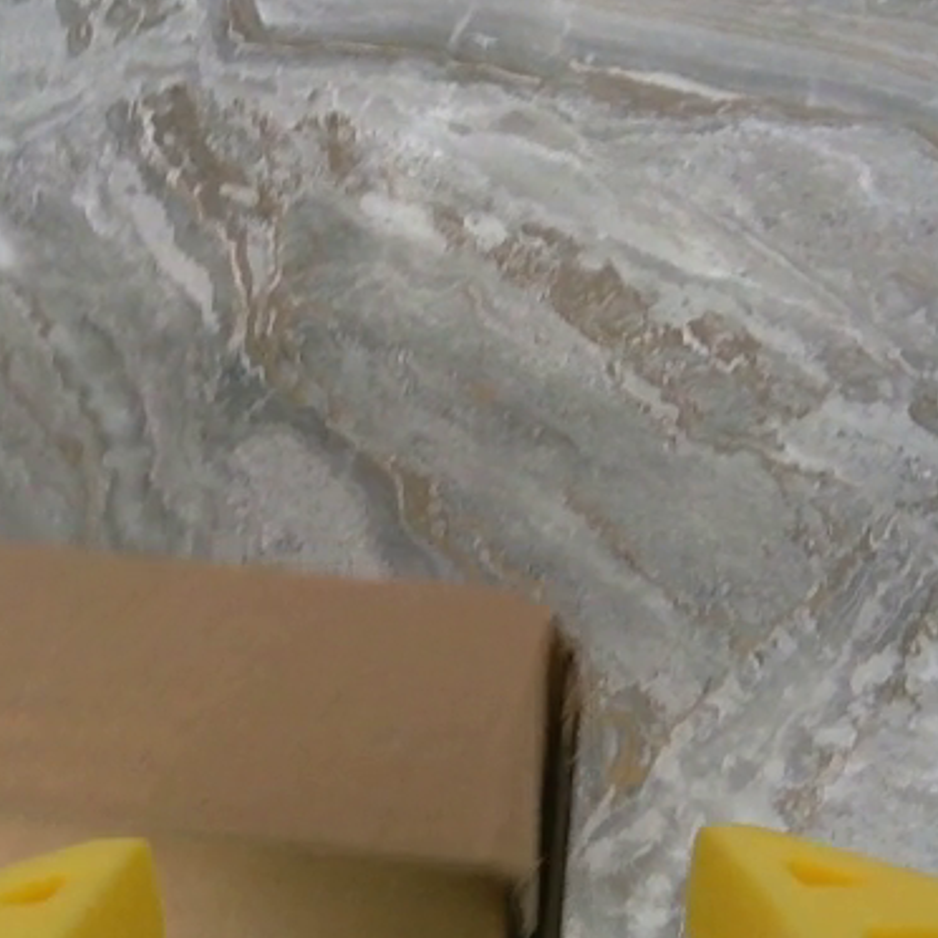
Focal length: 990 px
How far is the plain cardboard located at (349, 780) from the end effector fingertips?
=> ~1.1 in
